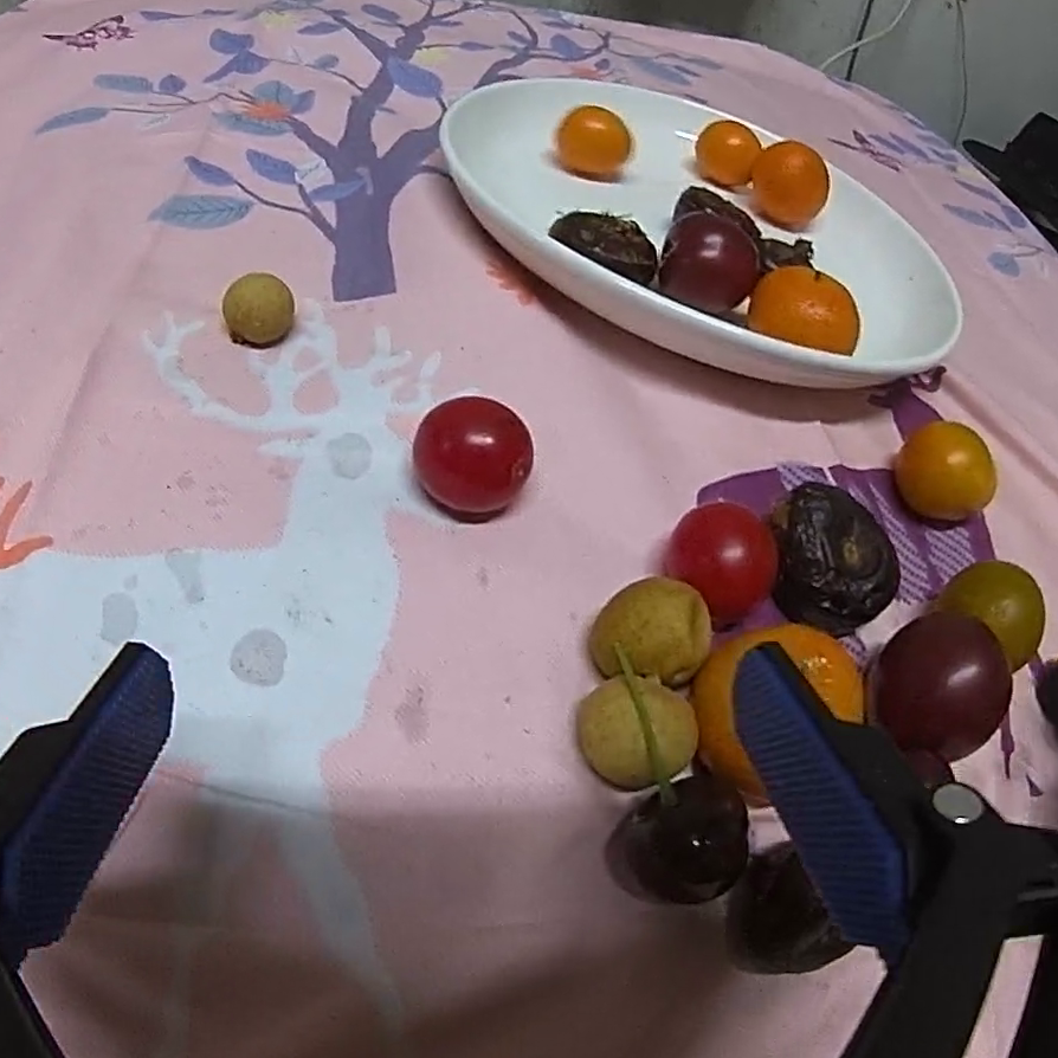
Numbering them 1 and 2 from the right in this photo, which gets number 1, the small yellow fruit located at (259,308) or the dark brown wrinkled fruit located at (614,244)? the dark brown wrinkled fruit
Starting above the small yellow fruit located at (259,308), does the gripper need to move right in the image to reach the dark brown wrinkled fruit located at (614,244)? yes
